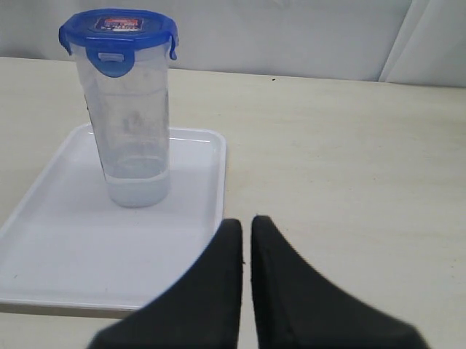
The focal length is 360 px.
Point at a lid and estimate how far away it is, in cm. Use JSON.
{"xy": [113, 30], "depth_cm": 26.4}
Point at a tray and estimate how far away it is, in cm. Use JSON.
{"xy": [78, 251], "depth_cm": 33.7}
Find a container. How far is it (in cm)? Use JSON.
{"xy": [120, 47], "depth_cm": 25.5}
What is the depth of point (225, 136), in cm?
51.1
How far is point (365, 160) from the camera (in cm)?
49.4
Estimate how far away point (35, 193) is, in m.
0.382
